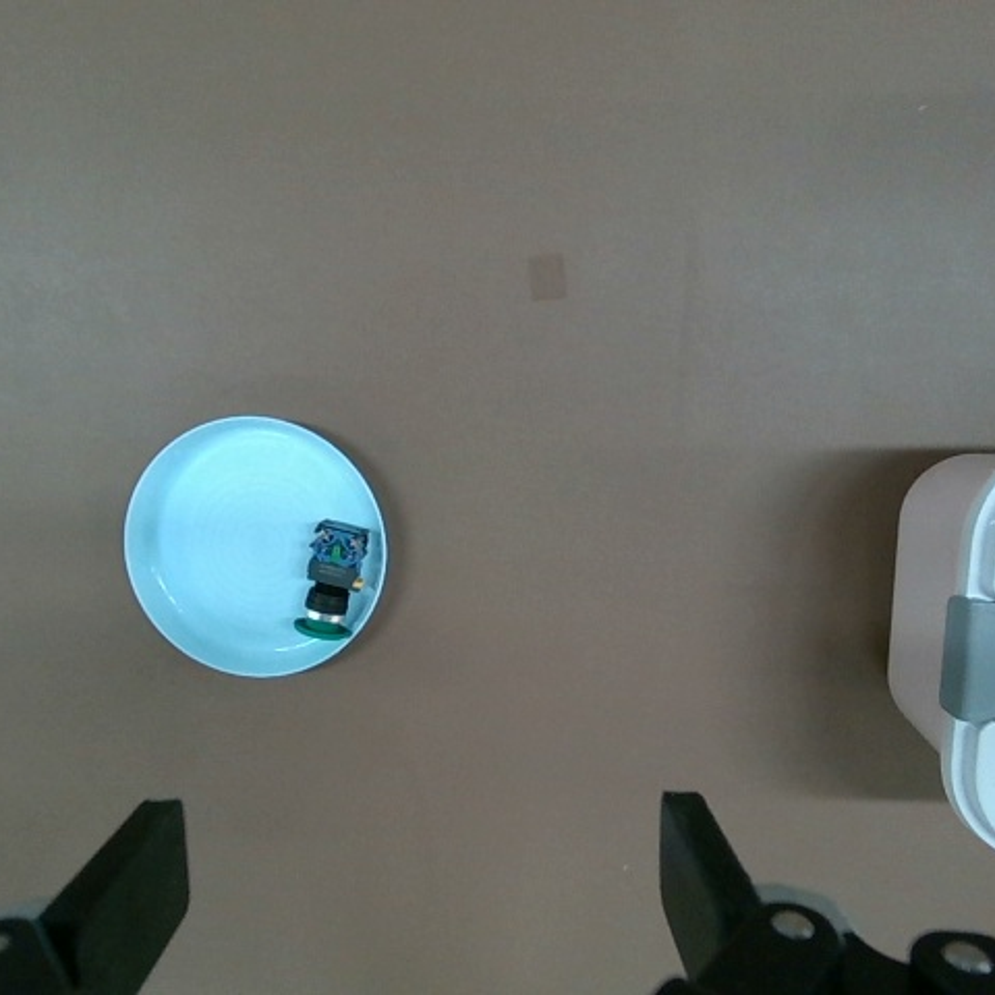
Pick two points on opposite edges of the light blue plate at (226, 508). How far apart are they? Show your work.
Actual size ≈ 18.2 cm
Opposite edges: (254, 417), (254, 674)
Size in pixels = 674 - 417 = 257 px
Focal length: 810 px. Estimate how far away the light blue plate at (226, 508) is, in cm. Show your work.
Distance = focal length × actual size / size in pixels = 810 × 18.2 / 257 = 57.4 cm
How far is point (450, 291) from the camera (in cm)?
54.2
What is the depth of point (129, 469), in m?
0.569
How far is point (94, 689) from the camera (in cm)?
59.5
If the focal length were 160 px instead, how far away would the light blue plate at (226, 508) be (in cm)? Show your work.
Distance = focal length × actual size / size in pixels = 160 × 18.2 / 257 = 11.3 cm
